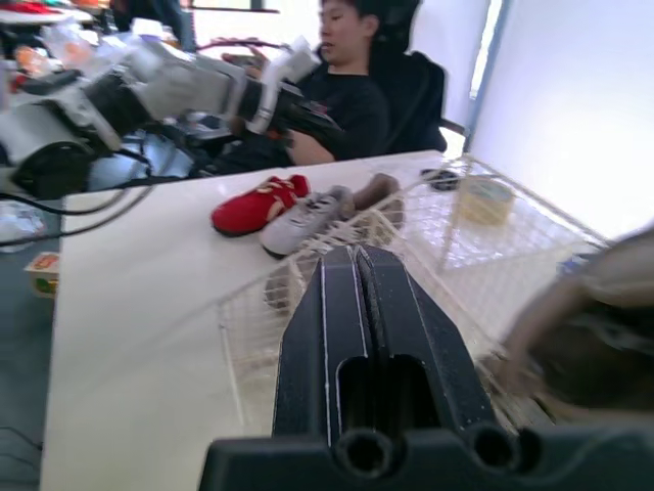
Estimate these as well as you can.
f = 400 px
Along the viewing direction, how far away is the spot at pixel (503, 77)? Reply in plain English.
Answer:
The distance from the camera to the spot at pixel (503, 77) is 1022 mm.
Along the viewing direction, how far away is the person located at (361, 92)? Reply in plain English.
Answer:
The distance from the camera to the person located at (361, 92) is 1045 mm.
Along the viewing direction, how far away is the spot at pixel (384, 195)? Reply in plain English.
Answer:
The distance from the camera to the spot at pixel (384, 195) is 569 mm.
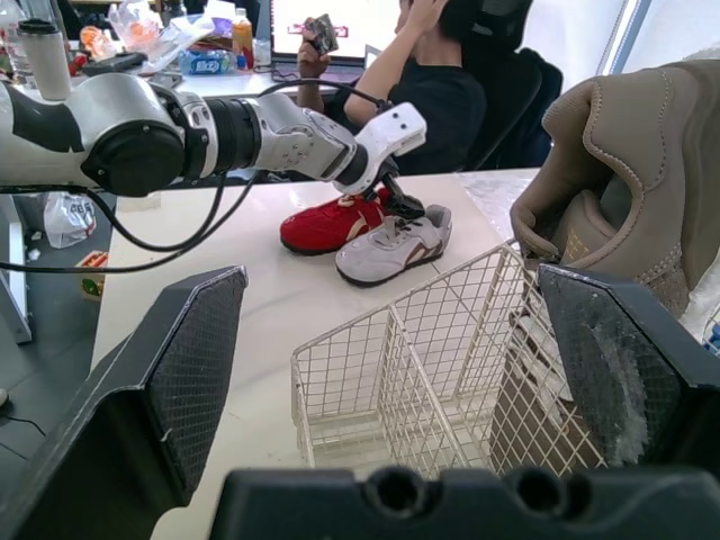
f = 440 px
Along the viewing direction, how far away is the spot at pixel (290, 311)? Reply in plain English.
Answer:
The distance from the camera to the spot at pixel (290, 311) is 482 mm.
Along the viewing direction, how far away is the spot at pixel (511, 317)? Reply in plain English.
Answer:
The distance from the camera to the spot at pixel (511, 317) is 300 mm.
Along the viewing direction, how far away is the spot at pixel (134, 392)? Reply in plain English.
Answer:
The distance from the camera to the spot at pixel (134, 392) is 57 mm.
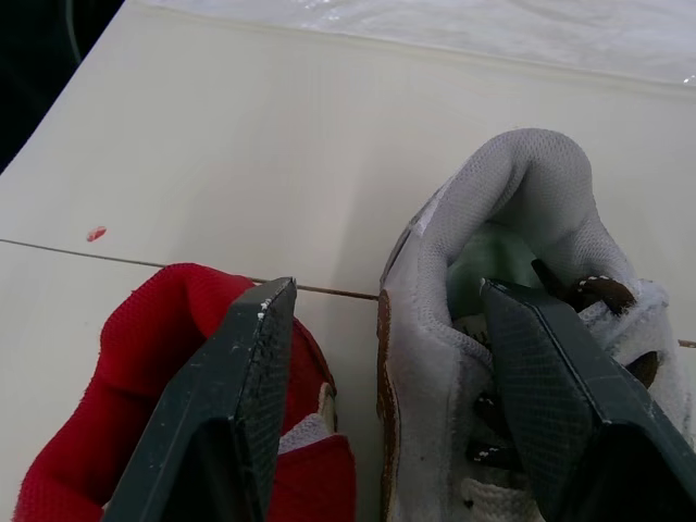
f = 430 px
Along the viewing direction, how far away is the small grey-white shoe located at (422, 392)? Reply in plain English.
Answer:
The distance from the camera to the small grey-white shoe located at (422, 392) is 87 mm.
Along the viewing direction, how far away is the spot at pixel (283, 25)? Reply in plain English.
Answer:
The distance from the camera to the spot at pixel (283, 25) is 233 mm.
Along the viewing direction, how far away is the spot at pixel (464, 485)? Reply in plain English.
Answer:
The distance from the camera to the spot at pixel (464, 485) is 84 mm.
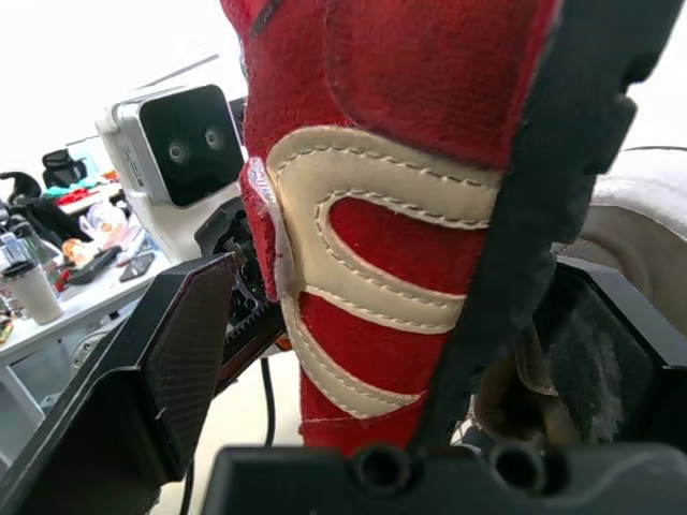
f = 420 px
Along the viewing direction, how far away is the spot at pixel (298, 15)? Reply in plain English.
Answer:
The distance from the camera to the spot at pixel (298, 15) is 64 mm.
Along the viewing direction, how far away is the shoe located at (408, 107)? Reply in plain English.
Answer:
The distance from the camera to the shoe located at (408, 107) is 59 mm.
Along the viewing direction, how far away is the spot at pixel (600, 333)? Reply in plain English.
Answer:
The distance from the camera to the spot at pixel (600, 333) is 71 mm.
